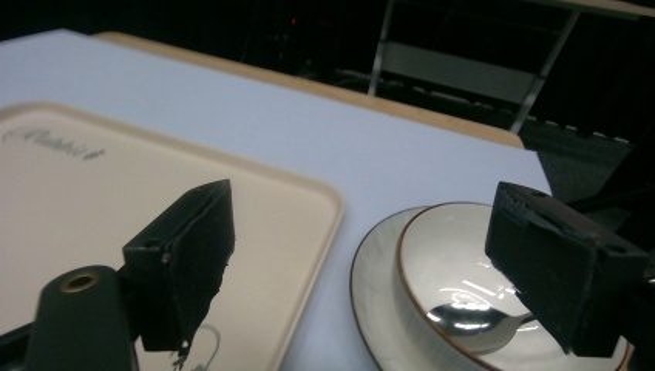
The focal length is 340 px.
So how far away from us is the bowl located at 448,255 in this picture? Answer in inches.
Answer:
8.5 inches.
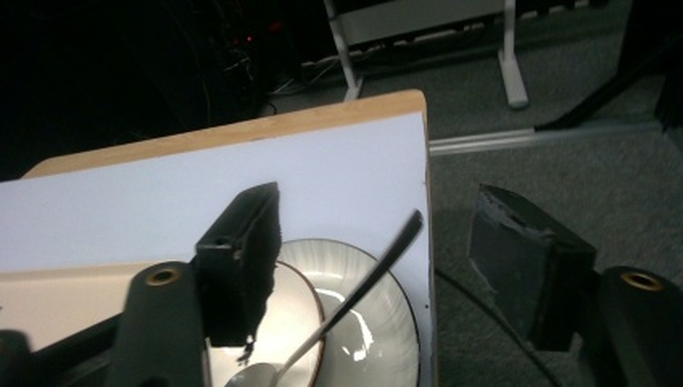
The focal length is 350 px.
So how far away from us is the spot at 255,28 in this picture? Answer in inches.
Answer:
80.2 inches.
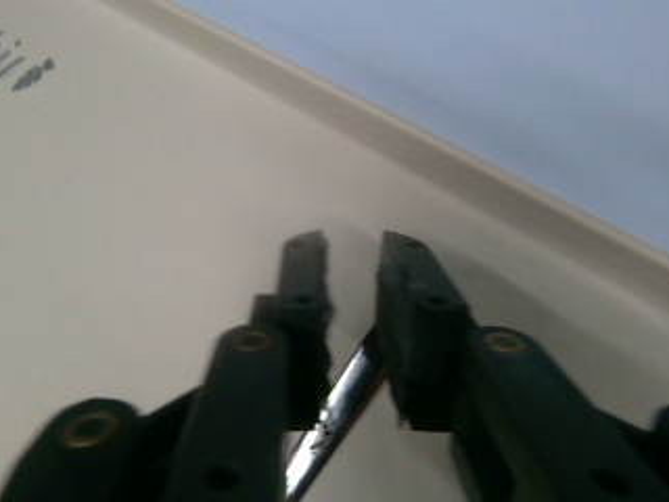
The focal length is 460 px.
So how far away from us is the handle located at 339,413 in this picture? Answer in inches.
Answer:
4.4 inches.
